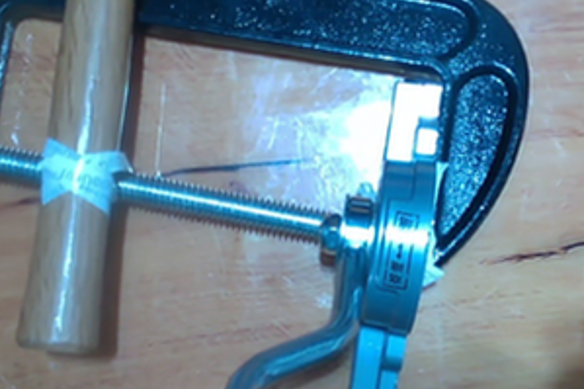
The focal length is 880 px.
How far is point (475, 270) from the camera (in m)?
0.43
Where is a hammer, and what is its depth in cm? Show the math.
Pixel: (61, 317)
Edge pixels: (52, 108), (123, 118)
Apparent size = sqrt((123 - 52)**2 + (118 - 108)**2) = 72 px
Real size ~ 3.2 cm
Depth = focal length * real size / apparent size = 880 * 3.2 / 72 = 39.1 cm
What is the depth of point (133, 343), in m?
0.44
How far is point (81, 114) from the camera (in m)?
0.40
